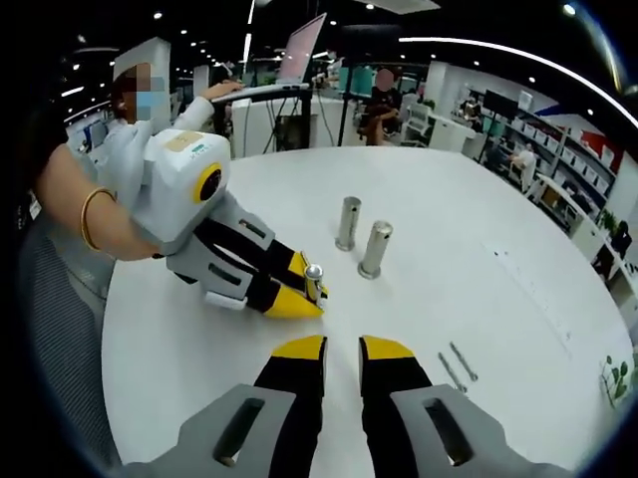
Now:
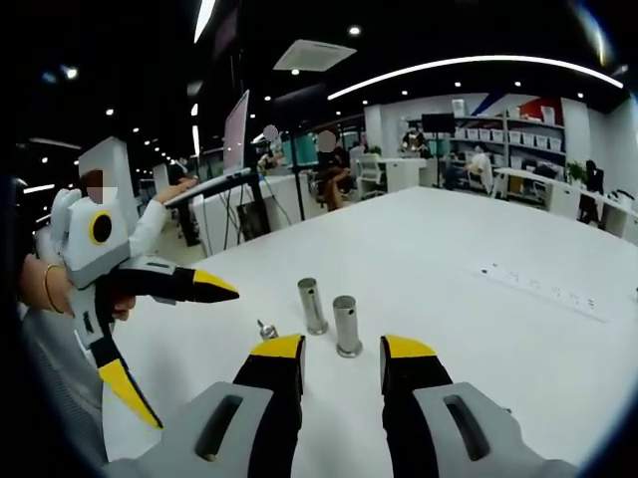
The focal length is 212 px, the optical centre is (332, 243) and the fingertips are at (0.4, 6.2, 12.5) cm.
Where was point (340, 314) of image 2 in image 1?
[377, 235]
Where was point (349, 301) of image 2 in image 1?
[387, 227]
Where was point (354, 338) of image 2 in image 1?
[377, 261]
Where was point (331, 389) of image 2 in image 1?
[346, 306]
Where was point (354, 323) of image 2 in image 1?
[383, 248]
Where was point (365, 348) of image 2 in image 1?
[382, 274]
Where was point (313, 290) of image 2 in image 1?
[356, 208]
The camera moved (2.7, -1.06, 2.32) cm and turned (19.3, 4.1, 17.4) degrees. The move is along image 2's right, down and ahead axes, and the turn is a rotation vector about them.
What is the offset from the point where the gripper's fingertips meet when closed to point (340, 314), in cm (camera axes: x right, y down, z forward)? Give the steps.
In image 1: (377, 235)
Lens distortion: small
Corrected for the turn = (377, 235) rotated by (-19.3, -4.1, -17.4) degrees = (369, 295)
Disparity in x = 369 - 340 = 29 px
Pixels from centre = 369 - 332 = 37 px
Depth = (focal length × move right - pixels from centre × move ahead) / disparity = (212 × 2.7 - 37 × 2.32) / 29 = (572.4 - 85.84) / 29 = 486.56 / 29 = 16.8 cm
Right of the camera ≈ 0.7 cm
Down from the camera ≈ 5.9 cm
Offset = (right, down, depth) - fingertips = (0.7, 5.9, 16.8) - (0.4, 6.2, 12.5) = (0.3, -0.3, 4.3) cm
Would the fingertips close on that exact spot? no
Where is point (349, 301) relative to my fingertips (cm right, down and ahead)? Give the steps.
In image 1: (387, 227)
Lens distortion: small
Corrected for the turn = (387, 227) rotated by (-19.3, -4.1, -17.4) degrees = (376, 284)
Disparity in x = 376 - 349 = 27 px
Pixels from centre = 376 - 332 = 44 px
Depth = (focal length × move right - pixels from centre × move ahead) / disparity = (212 × 2.7 - 44 × 2.32) / 27 = (572.4 - 102.08) / 27 = 470.32 / 27 = 17.4 cm
Right of the camera = (x - centre x) × depth / focal length = (349 - 332) × 17.4 / 212 = 1.4 cm
Down from the camera = (y - centre y) × depth / focal length = (301 - 243) × 17.4 / 212 = 4.8 cm
Offset = (right, down, depth) - fingertips = (1.4, 4.8, 17.4) - (0.4, 6.2, 12.5) = (1.0, -1.4, 4.9) cm
Would the fingertips close on that exact spot? no
